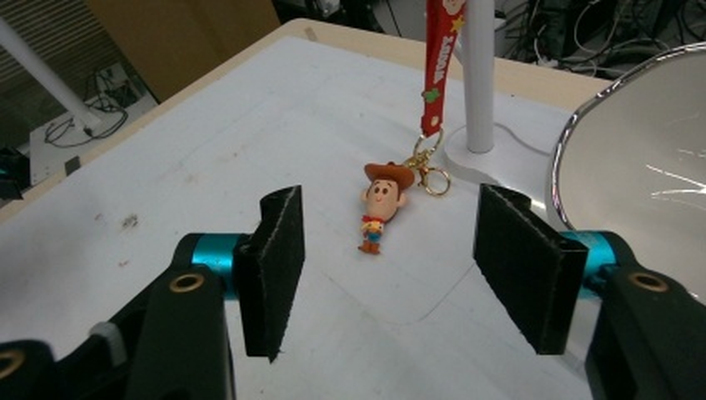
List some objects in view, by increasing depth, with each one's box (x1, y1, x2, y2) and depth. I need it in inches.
- red strap: [421, 0, 466, 137]; 8.0 in
- white round bowl: [548, 43, 706, 303]; 8.2 in
- cowboy figure keychain: [358, 0, 466, 255]; 10.8 in
- brown cardboard box: [87, 0, 280, 102]; 62.9 in
- black cable: [43, 93, 128, 148]; 76.9 in

